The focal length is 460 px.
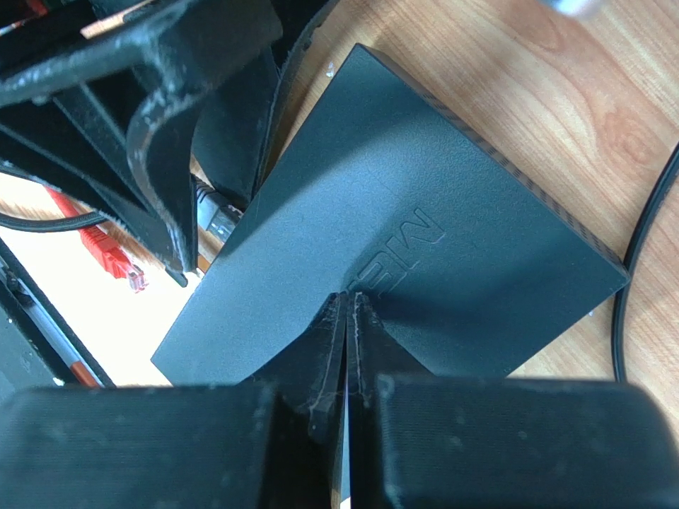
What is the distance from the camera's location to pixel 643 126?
12.8 centimetres

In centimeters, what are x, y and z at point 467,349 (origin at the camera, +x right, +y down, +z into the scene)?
(3.9, 2.9, 14.0)

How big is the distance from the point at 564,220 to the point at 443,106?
50mm

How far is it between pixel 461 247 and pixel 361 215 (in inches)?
1.27

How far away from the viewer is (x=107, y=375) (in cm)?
25.9

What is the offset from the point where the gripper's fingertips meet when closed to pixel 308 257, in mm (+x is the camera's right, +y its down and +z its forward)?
(-12, -16, 5)

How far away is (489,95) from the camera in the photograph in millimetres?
142

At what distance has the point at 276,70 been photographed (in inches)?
5.10

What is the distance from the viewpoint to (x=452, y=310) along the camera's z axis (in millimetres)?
139

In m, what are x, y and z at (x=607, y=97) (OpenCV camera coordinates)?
(0.078, -0.045, 0.130)

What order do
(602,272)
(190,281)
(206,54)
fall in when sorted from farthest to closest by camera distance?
(190,281), (602,272), (206,54)

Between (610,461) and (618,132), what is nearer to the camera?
(610,461)

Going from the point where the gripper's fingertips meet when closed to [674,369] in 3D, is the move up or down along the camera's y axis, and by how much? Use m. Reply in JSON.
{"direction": "down", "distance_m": 0.020}

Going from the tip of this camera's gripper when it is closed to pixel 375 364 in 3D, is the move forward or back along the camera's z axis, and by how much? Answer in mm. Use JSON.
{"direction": "back", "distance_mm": 61}

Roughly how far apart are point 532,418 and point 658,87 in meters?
0.13

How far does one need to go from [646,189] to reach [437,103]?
0.07m

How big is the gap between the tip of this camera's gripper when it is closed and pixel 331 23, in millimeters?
97

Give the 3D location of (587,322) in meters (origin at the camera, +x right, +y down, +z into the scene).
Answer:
(0.082, 0.022, 0.148)

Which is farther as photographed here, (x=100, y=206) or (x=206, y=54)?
(x=100, y=206)

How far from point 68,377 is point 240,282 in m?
0.18

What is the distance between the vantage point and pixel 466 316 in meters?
0.14

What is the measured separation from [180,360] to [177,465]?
0.17 m

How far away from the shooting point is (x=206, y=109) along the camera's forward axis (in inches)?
6.06

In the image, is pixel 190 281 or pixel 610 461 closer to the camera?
pixel 610 461

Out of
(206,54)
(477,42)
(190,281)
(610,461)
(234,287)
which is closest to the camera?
(610,461)

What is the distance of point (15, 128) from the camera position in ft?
0.37

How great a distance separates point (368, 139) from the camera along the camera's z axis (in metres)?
0.14
